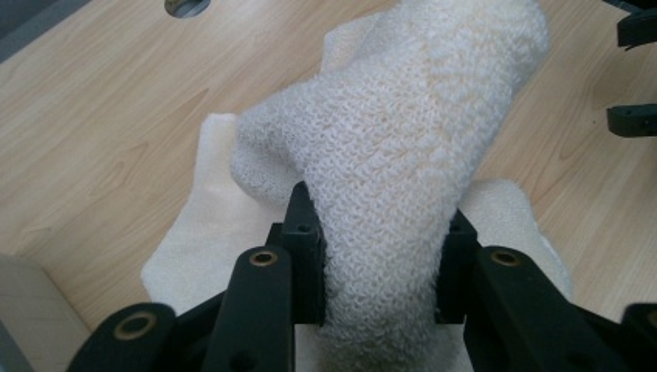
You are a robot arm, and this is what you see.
Find the depth of the surface at (437, 202).
7.8 centimetres
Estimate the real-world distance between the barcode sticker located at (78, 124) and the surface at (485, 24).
not found
white towel visible? Return a boolean.
true
